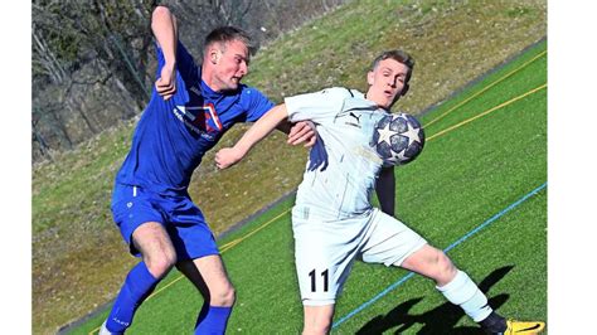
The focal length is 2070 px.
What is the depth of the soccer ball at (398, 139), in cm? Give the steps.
Opposite edges: (398, 112), (398, 165)
True size ≈ 26.1 cm
Size in the image = 165 - 112 = 53 px
Depth = focal length * true size / size in the image = 2070 * 26.1 / 53 = 1019.4 cm
